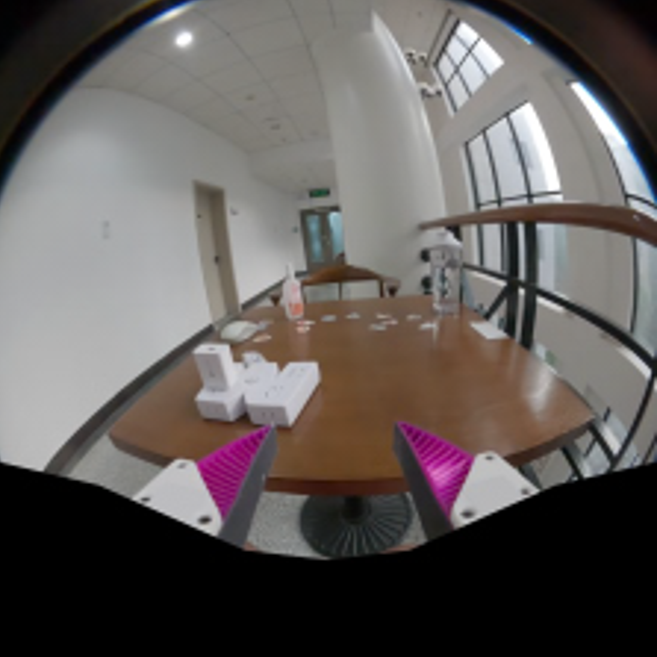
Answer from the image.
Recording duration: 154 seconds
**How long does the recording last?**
The recording lasts 154 seconds.

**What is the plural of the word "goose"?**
Geese

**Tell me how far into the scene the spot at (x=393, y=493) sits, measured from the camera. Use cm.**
19 centimeters.

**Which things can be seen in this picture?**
There is a wooden table, a chair, white boxes, a clear bottle, a bottle with a pinkish label or contents, small scattered pieces, a railing, windows, doors and two gripper fingers.

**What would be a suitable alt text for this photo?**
A fisheye view of a brown wooden table with white boxes and bottles on it, beside a railing in a bright indoor space.

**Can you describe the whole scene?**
A gripper with two magenta-ribbed fingers faces a brown wooden table holding white boxes, bottles and small scattered pieces. A chair stands at the far side, with a white wall and a door to the left. On the right, a railing with a wooden top runs in front of tall windows.

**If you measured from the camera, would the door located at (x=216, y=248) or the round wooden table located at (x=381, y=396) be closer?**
The round wooden table.

